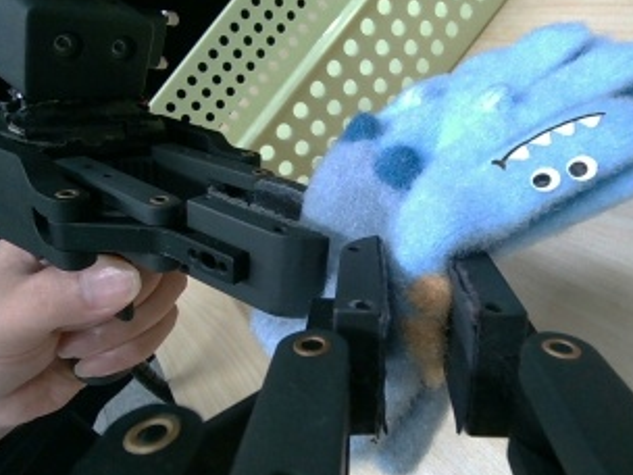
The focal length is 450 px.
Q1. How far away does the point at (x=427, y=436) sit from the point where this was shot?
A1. 97 millimeters

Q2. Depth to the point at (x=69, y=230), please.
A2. 126 millimeters

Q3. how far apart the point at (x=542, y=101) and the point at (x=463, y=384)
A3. 63 millimeters

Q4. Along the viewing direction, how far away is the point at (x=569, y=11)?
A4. 250 millimeters

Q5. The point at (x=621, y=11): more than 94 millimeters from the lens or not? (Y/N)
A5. Y

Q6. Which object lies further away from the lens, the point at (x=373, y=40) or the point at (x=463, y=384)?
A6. the point at (x=373, y=40)

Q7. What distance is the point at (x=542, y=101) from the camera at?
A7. 94 millimeters

